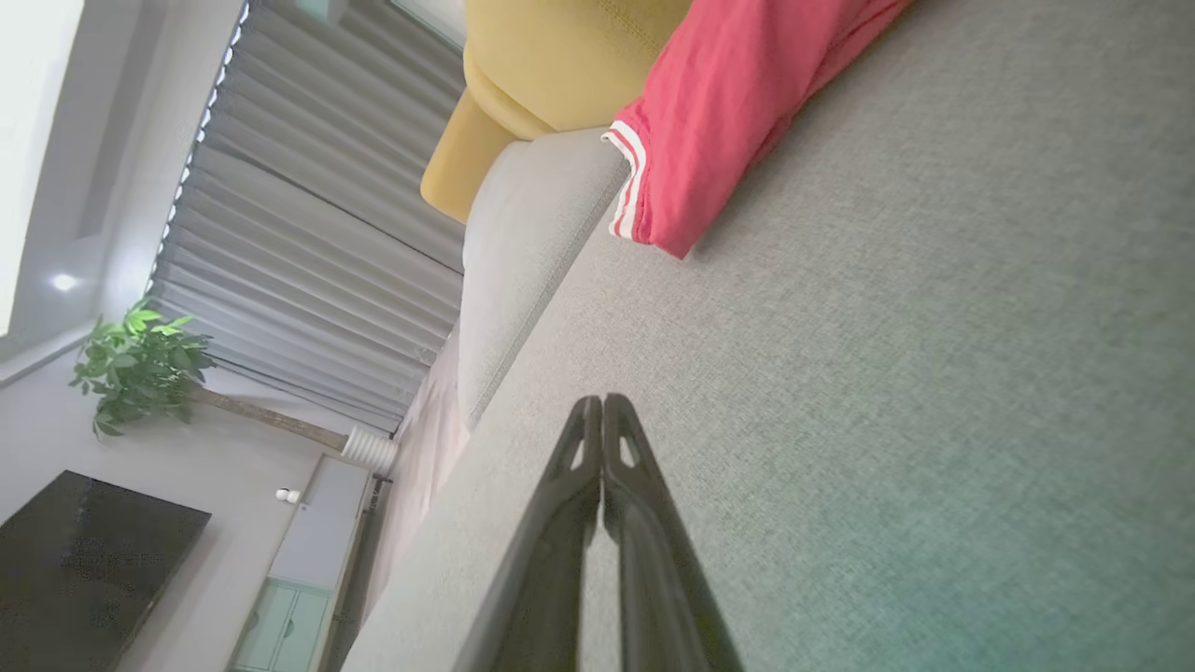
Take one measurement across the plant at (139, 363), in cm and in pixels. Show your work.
Real size ≈ 69.8 cm
Endpoints: (129, 310), (150, 415)
Apparent size = √((150 - 129)² + (415 - 310)²) = 107 px
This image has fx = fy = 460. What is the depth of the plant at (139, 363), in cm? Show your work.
Depth = focal length · real size / apparent size = 460 · 69.8 / 107 = 300.1 cm
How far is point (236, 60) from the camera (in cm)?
288.1
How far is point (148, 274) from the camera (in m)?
3.196
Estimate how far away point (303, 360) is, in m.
3.738
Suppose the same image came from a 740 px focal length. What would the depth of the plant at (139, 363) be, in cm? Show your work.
Depth = focal length · real size / apparent size = 740 · 69.8 / 107 = 482.7 cm
